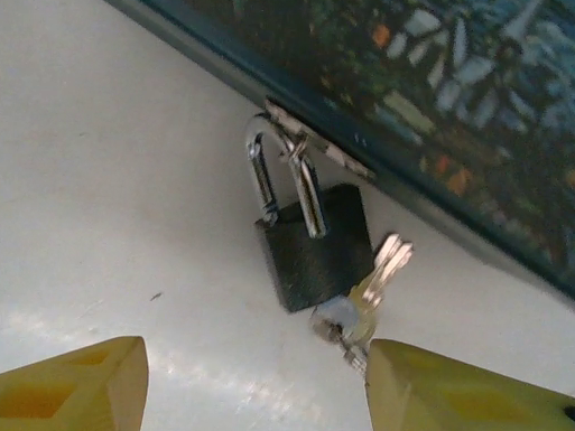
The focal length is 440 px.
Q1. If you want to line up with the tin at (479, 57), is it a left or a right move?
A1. Right, I think.

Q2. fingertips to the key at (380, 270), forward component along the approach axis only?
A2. Around 4.9 centimeters forward.

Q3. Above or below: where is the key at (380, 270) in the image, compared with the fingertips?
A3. In the image, the key at (380, 270) is above the fingertips.

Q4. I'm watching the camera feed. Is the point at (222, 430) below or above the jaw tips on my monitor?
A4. In the picture, the point at (222, 430) is below the jaw tips.

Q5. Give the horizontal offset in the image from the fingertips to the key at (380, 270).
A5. Roughly 4.0 centimeters right.

